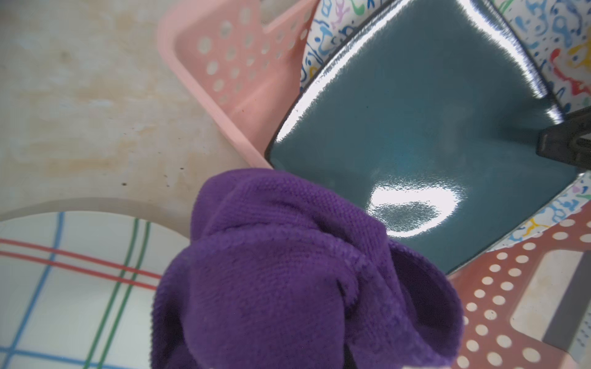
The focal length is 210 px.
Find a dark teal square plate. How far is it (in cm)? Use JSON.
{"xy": [411, 127], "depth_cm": 14.1}
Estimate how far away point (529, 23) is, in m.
0.135
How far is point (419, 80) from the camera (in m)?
0.135
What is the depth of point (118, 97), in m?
0.157
